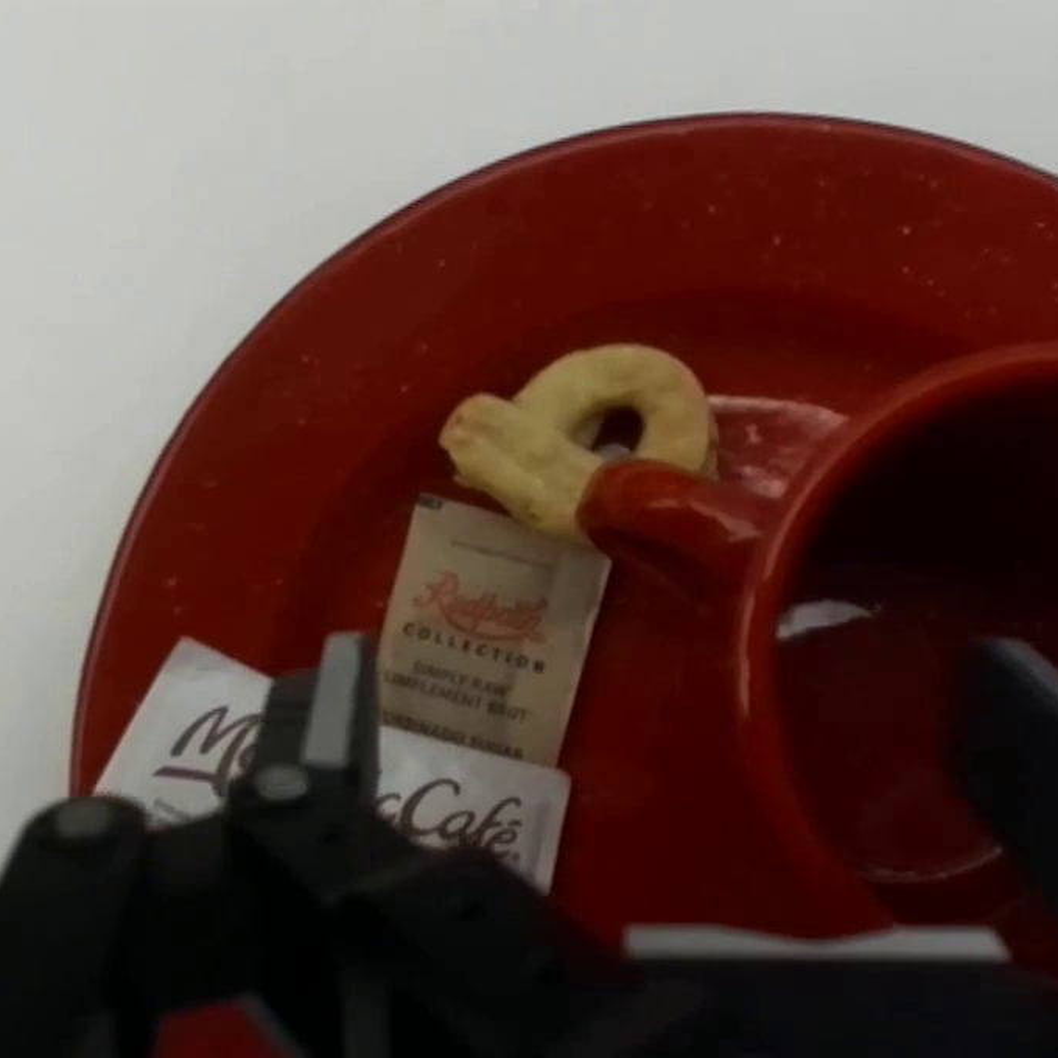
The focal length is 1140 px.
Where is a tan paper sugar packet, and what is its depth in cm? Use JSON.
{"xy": [497, 593], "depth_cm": 23.2}
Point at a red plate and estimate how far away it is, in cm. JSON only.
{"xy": [794, 246], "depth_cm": 22.5}
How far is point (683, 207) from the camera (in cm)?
22.6
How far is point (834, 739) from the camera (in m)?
0.226
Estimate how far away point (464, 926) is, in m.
0.090
